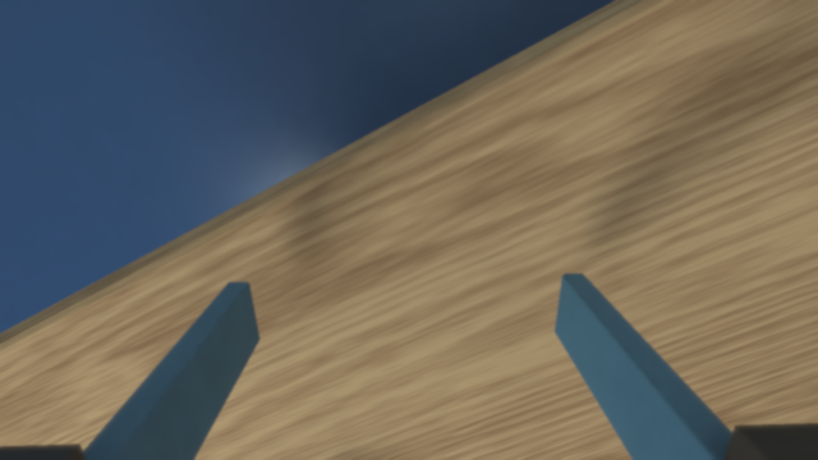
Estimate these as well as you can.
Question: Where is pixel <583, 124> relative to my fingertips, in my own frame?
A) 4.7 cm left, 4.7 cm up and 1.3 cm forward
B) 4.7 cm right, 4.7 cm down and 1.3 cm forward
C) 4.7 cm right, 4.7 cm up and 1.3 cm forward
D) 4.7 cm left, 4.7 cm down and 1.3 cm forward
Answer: C) 4.7 cm right, 4.7 cm up and 1.3 cm forward

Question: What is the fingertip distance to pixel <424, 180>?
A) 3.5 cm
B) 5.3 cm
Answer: A) 3.5 cm

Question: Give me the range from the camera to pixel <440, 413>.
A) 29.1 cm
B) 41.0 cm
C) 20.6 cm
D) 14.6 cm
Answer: D) 14.6 cm

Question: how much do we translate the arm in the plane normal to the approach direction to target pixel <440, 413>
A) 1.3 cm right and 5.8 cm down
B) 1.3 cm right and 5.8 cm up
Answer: A) 1.3 cm right and 5.8 cm down

